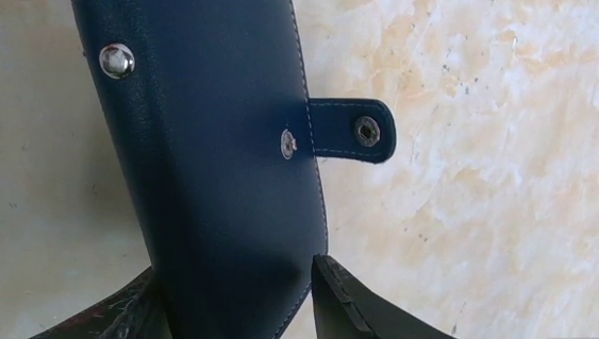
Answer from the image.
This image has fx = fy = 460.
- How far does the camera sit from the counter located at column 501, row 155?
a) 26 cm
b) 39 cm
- a) 26 cm
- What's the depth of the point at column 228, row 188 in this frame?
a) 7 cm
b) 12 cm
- b) 12 cm
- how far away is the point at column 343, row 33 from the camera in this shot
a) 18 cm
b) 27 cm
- a) 18 cm
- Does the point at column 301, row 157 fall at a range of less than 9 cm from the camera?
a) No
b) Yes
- a) No
